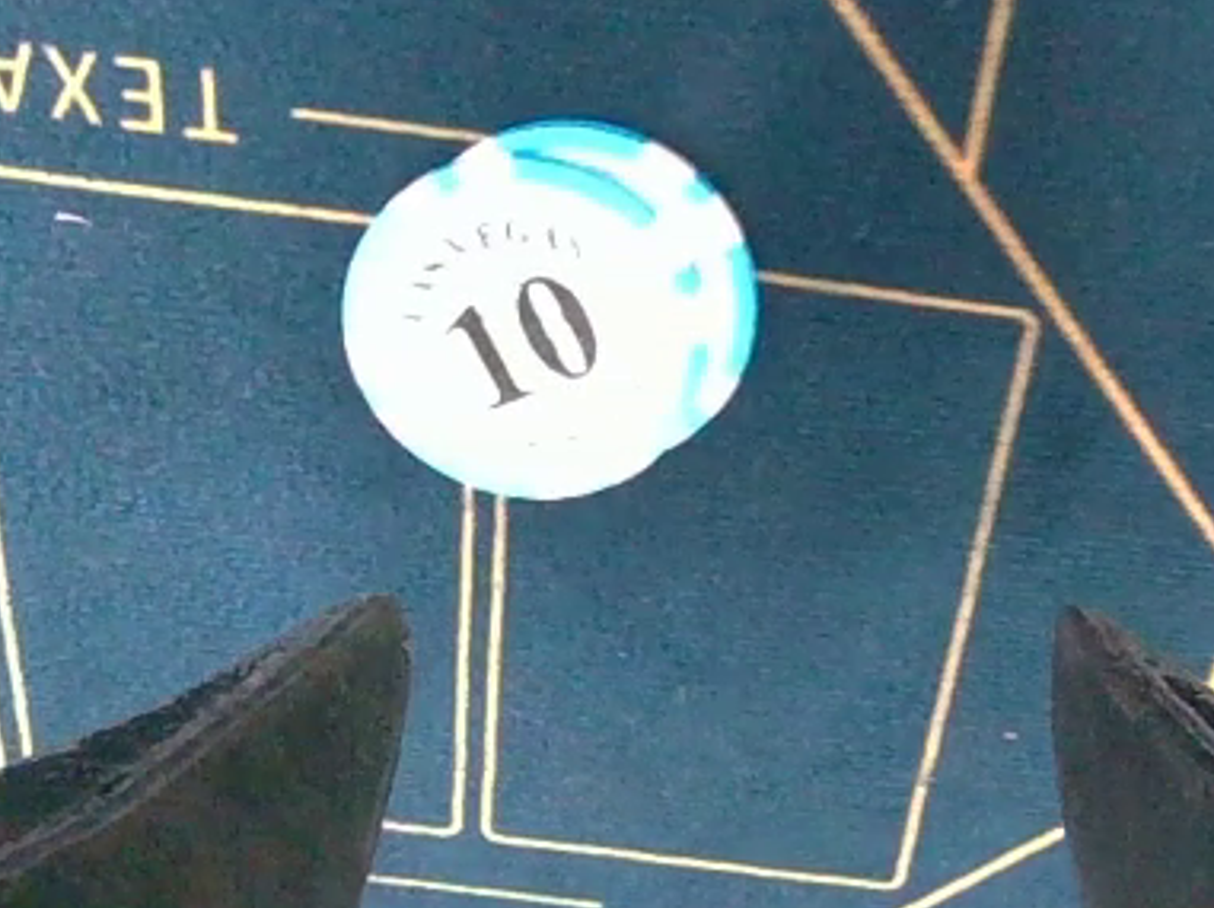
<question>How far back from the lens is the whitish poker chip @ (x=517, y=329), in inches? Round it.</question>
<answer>About 6 in.</answer>
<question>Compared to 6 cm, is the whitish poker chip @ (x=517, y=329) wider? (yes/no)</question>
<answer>No.</answer>
